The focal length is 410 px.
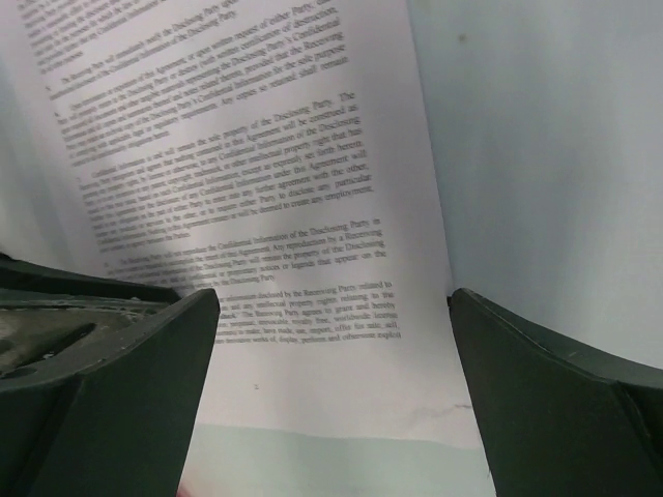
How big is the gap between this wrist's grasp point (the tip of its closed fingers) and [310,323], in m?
0.034

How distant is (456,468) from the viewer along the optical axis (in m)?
0.173

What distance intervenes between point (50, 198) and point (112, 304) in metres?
0.094

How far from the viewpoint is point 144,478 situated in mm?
94

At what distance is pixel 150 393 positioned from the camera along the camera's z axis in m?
0.097

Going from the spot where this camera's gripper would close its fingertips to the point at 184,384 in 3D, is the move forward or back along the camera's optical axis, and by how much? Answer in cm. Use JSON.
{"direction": "back", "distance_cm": 3.2}

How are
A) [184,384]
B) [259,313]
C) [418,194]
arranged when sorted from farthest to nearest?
[259,313] > [418,194] > [184,384]

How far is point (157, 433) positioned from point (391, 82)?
0.415 feet

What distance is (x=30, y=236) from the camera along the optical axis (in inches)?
9.18

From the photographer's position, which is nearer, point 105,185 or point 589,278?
point 589,278

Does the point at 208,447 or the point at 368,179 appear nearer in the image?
the point at 368,179

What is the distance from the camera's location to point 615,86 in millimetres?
116

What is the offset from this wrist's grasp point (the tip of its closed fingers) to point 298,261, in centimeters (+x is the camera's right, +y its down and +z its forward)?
(-1.5, -1.2, 2.2)

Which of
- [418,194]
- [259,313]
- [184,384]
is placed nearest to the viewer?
[184,384]

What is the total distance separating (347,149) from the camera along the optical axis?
0.150 m

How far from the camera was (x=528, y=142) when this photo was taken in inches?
5.02

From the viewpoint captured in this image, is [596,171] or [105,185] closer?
[596,171]

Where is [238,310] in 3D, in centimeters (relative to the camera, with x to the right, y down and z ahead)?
(-4.6, 2.8, 19.1)

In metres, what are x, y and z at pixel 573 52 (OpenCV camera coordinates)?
(0.070, -0.058, 0.117)

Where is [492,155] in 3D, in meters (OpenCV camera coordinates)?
(0.051, -0.031, 0.133)

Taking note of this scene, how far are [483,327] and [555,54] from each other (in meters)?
0.084

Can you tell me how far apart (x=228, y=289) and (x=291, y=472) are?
105 millimetres

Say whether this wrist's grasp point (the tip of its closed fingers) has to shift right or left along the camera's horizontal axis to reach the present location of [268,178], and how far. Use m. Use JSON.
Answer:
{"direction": "left", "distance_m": 0.026}

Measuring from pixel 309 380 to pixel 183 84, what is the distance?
0.462ft

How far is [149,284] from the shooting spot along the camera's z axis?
0.209 metres

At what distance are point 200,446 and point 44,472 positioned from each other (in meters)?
0.186

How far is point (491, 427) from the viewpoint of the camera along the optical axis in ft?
0.372
